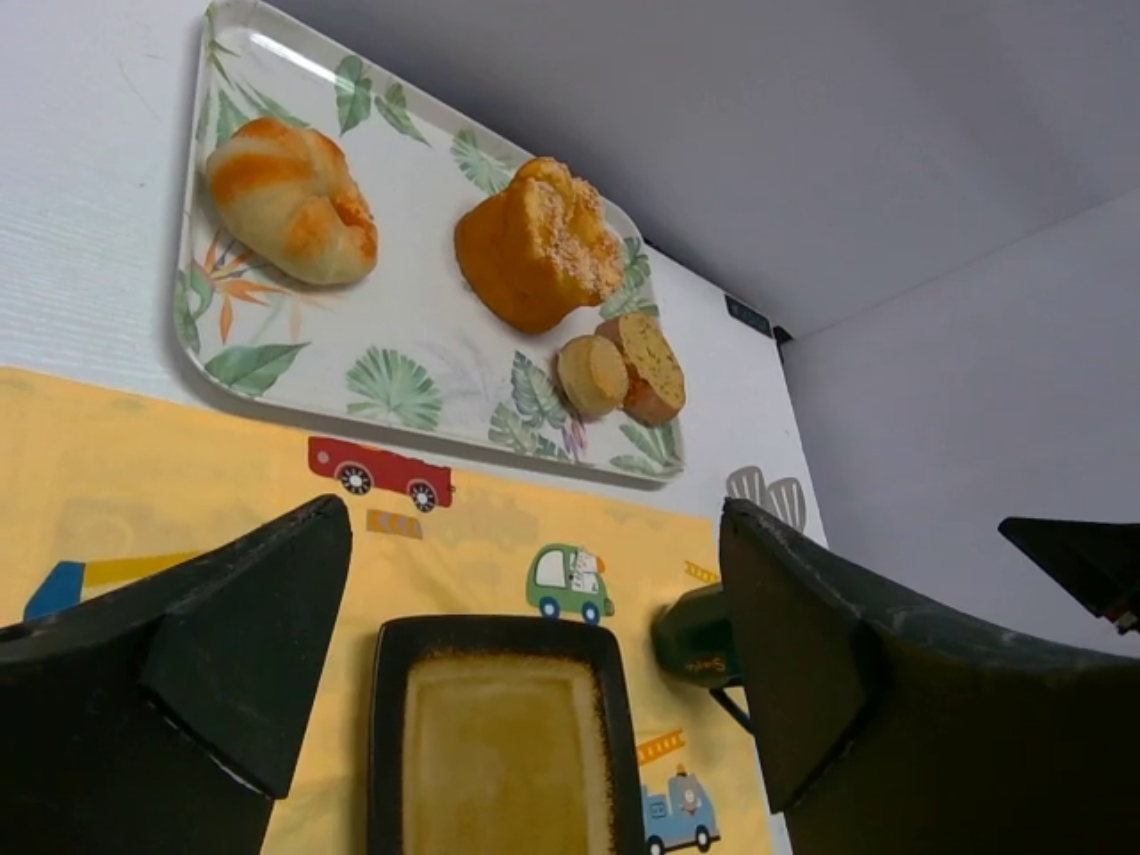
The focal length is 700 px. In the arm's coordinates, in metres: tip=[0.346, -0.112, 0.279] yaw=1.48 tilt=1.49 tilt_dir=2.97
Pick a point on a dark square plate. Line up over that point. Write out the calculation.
Dark square plate: pixel (472, 642)
Where the gripper would land: (137, 698)
Error right in the image ≈ 0.163 m
Error up in the image ≈ 0.054 m
Image right, in the arm's axes = (cos(yaw), sin(yaw)) = (cos(1.48), sin(1.48)) = (0.091, 0.996)
Image up, in the arm's axes = (-sin(yaw), cos(yaw)) = (-0.996, 0.091)
Move = error right × image right + error up × image up = 0.163 × (0.091, 0.996) + 0.054 × (-0.996, 0.091) = (-0.039, 0.167) m
Goal = tip + move = (0.346, -0.112) + (-0.039, 0.167) = (0.307, 0.055) m
Distance to move = √((-0.039)² + 0.167²) = 0.171 m
Already lined up (within 0.02 m)? 0.171 ≥ 0.02, so no
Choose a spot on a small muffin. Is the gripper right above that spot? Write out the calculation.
Small muffin: pixel (592, 366)
Where the gripper would land: (137, 698)
Error right in the image ≈ 0.234 m
Error up in the image ≈ 0.281 m
Image right, in the arm's axes = (cos(yaw), sin(yaw)) = (cos(1.48), sin(1.48)) = (0.091, 0.996)
Image up, in the arm's axes = (-sin(yaw), cos(yaw)) = (-0.996, 0.091)
Move = error right × image right + error up × image up = 0.234 × (0.091, 0.996) + 0.281 × (-0.996, 0.091) = (-0.259, 0.259) m
Goal = tip + move = (0.346, -0.112) + (-0.259, 0.259) = (0.087, 0.147) m
Distance to move = √((-0.259)² + 0.259²) = 0.366 m
Lined up (within 0.02 m)? 0.366 ≥ 0.02, so no
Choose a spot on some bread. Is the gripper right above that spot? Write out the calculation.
Bread: pixel (282, 187)
Where the gripper would land: (137, 698)
Error right in the image ≈ -0.025 m, after correcting for the viewing angle (in raw pixels, the point is right of the landing spot)
Error up in the image ≈ 0.266 m
Image right, in the arm's axes = (cos(yaw), sin(yaw)) = (cos(1.48), sin(1.48)) = (0.091, 0.996)
Image up, in the arm's axes = (-sin(yaw), cos(yaw)) = (-0.996, 0.091)
Move = error right × image right + error up × image up = -0.025 × (0.091, 0.996) + 0.266 × (-0.996, 0.091) = (-0.267, -0.001) m
Goal = tip + move = (0.346, -0.112) + (-0.267, -0.001) = (0.079, -0.113) m
Distance to move = √((-0.267)² + (-0.001)²) = 0.267 m
Lined up (within 0.02 m)? 0.267 ≥ 0.02, so no
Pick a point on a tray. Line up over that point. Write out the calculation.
Tray: pixel (401, 348)
Where the gripper would land: (137, 698)
Error right in the image ≈ 0.091 m
Error up in the image ≈ 0.241 m
Image right, in the arm's axes = (cos(yaw), sin(yaw)) = (cos(1.48), sin(1.48)) = (0.091, 0.996)
Image up, in the arm's axes = (-sin(yaw), cos(yaw)) = (-0.996, 0.091)
Move = error right × image right + error up × image up = 0.091 × (0.091, 0.996) + 0.241 × (-0.996, 0.091) = (-0.232, 0.113) m
Goal = tip + move = (0.346, -0.112) + (-0.232, 0.113) = (0.114, 0.001) m
Distance to move = √((-0.232)² + 0.113²) = 0.258 m
Already lined up (within 0.02 m)? 0.258 ≥ 0.02, so no
